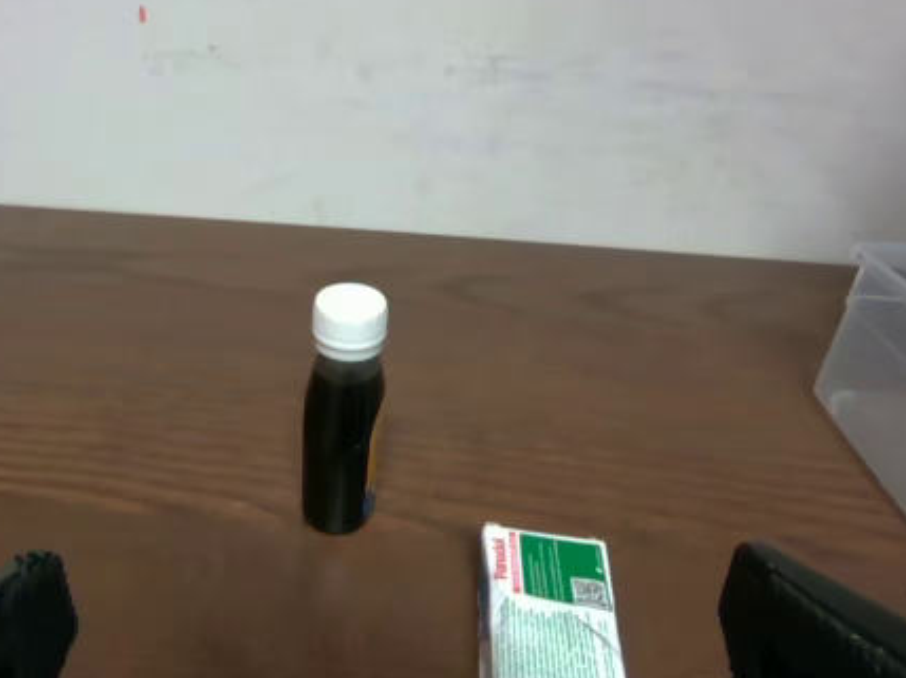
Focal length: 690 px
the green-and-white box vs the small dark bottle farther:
The small dark bottle.
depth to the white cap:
27.1 cm.
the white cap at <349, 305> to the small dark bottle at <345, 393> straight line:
3.7 cm.
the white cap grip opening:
2.8 cm.
